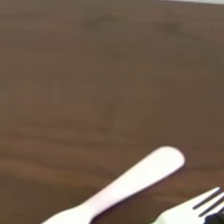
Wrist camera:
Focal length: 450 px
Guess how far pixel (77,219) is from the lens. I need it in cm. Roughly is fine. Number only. 31
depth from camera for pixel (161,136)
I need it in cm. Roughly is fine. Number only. 39
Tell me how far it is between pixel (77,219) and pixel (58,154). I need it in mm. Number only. 64
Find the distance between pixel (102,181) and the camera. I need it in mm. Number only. 343
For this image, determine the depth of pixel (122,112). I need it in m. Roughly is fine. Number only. 0.41
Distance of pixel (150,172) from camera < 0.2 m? No
